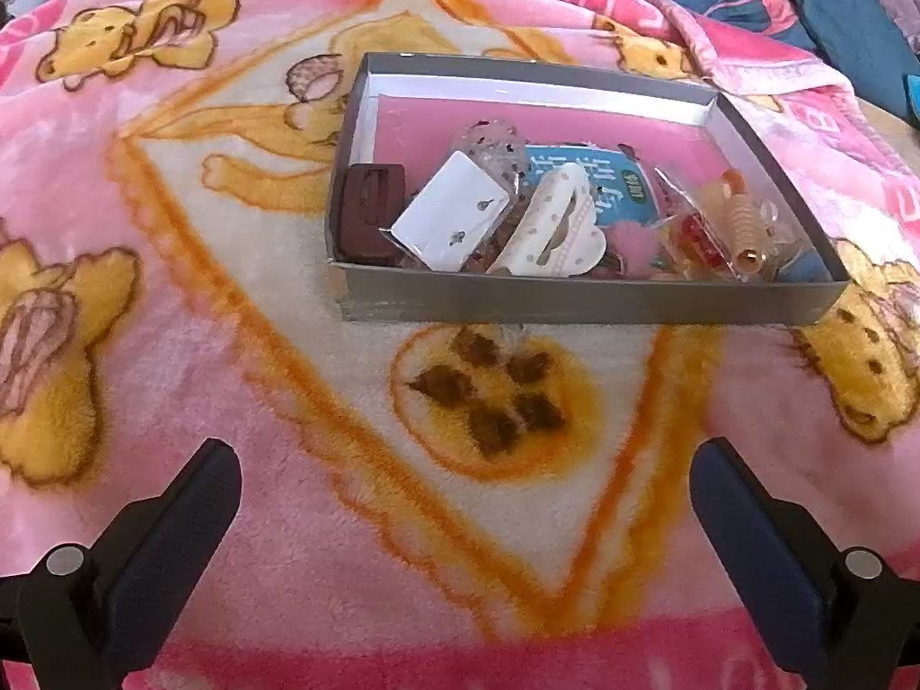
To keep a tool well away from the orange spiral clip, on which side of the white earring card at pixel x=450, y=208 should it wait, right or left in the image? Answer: left
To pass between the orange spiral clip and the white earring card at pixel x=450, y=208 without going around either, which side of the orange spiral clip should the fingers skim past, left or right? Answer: left
